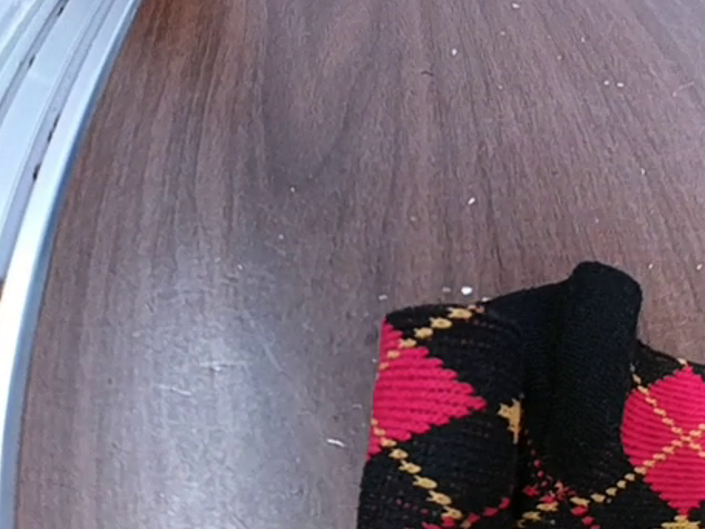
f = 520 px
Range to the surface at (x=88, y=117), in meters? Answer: 0.170
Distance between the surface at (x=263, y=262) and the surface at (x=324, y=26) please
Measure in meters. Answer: 0.107
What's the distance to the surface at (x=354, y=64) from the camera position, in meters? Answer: 0.177
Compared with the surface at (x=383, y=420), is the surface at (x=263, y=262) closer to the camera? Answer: Nope
